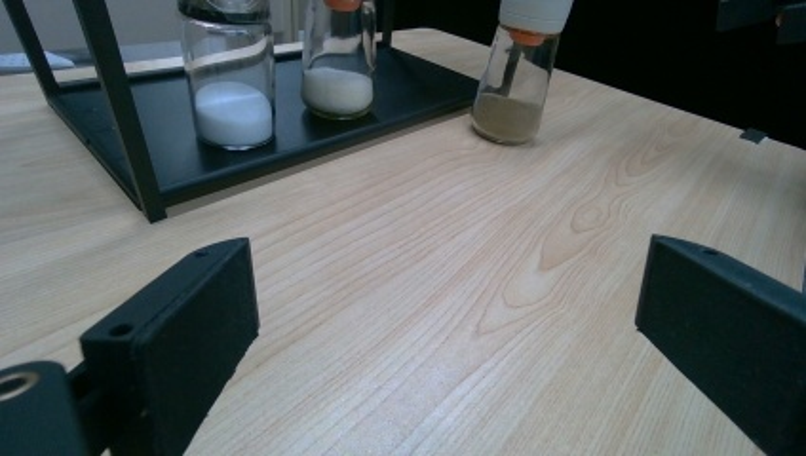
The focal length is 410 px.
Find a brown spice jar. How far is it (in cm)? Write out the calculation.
Pixel: (518, 75)
Endpoints: (489, 59), (549, 75)
Size in pixels = sqrt((549 - 489)^2 + (75 - 59)^2) = 62 px
True size: about 5.5 cm
Depth = focal length * true size / size in pixels = 410 * 5.5 / 62 = 36.4 cm
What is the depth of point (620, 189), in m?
0.351
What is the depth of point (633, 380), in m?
0.192
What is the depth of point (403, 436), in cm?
15.6
